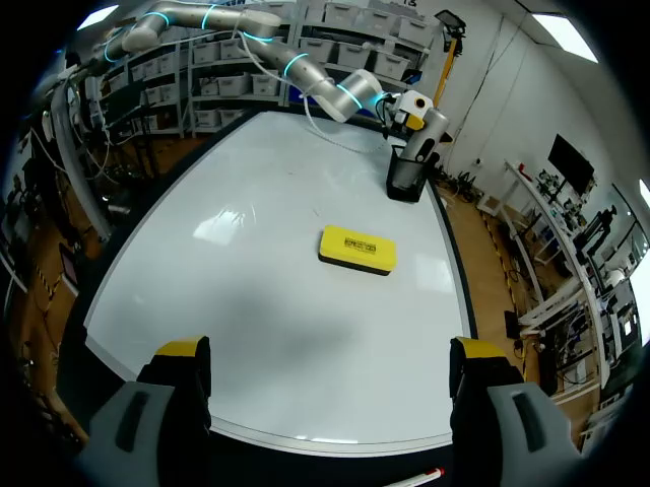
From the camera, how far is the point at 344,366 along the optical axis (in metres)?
0.217

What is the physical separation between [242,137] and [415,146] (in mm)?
460

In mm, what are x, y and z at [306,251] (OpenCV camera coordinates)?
(-35, 4, 309)

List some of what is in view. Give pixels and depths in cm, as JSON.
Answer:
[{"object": "eraser", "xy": [358, 251], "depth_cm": 29.0}]

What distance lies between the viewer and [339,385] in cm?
20.2

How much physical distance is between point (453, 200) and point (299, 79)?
2228mm

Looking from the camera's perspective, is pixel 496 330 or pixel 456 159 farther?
pixel 456 159

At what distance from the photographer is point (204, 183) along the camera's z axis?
1.200 ft

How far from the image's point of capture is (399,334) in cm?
25.2

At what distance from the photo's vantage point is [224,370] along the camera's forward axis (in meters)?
0.186

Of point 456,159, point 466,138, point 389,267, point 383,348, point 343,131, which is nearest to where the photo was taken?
point 383,348

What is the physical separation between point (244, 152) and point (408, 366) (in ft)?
1.787

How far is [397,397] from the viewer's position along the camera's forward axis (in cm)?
19.9

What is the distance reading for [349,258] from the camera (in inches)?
11.22

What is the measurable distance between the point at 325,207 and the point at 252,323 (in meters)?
0.234

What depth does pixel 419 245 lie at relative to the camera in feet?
1.191

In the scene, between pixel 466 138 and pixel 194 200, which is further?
pixel 466 138

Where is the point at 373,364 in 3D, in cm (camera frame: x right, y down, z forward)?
(5.1, 13.7, 22.3)
